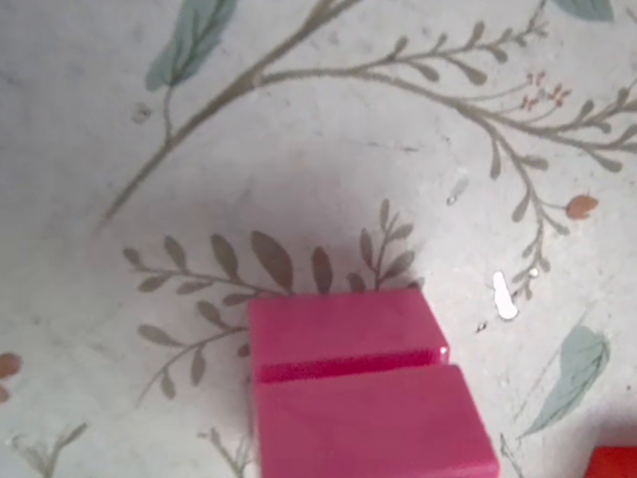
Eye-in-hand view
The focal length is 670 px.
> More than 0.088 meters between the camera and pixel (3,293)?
yes
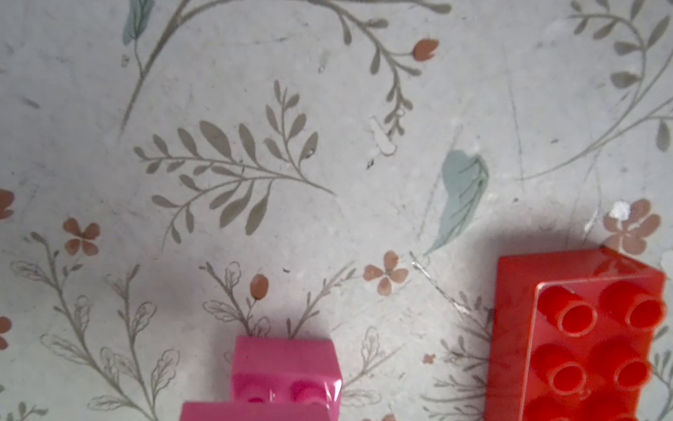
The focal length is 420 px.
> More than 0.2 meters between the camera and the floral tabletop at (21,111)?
no
